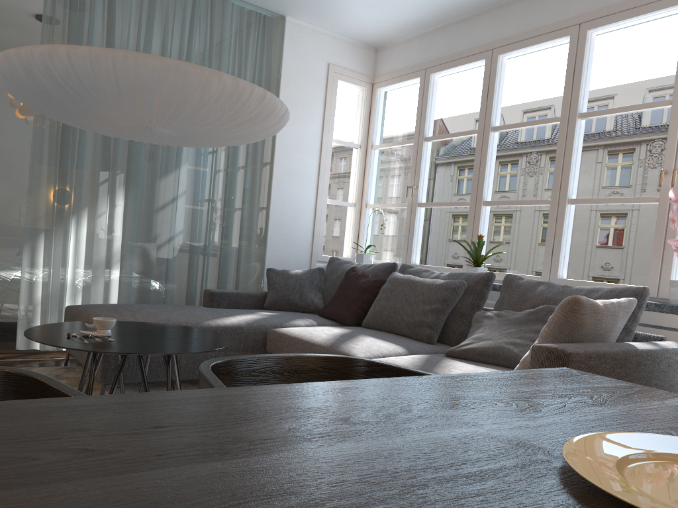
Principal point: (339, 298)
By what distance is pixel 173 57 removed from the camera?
14.0 ft

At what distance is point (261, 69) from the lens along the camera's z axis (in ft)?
15.4

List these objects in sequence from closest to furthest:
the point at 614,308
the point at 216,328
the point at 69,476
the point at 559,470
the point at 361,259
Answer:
the point at 69,476
the point at 559,470
the point at 614,308
the point at 216,328
the point at 361,259

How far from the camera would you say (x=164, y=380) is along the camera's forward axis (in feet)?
10.9

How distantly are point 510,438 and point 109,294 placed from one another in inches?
154

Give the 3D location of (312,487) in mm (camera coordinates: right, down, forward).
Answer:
(-25, 178, 547)

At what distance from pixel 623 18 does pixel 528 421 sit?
342 cm

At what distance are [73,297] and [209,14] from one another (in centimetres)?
232

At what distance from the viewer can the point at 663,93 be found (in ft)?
174

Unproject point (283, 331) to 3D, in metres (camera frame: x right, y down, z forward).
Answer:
(-0.34, 0.20, 3.54)

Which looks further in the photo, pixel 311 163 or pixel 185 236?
pixel 311 163

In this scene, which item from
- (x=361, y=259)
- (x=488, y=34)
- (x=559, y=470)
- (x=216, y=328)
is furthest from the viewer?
(x=361, y=259)

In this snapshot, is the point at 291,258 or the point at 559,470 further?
the point at 291,258

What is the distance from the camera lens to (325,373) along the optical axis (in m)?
1.32

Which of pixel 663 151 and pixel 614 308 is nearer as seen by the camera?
pixel 614 308

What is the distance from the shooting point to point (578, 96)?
3644 millimetres

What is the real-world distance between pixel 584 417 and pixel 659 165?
201 feet

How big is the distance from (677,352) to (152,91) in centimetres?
246

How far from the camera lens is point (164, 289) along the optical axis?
443cm

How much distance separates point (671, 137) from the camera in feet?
10.4

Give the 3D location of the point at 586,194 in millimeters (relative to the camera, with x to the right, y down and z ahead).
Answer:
(24751, -10377, 58444)

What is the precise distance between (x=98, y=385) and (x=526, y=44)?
11.6ft

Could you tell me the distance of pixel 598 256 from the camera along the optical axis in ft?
189
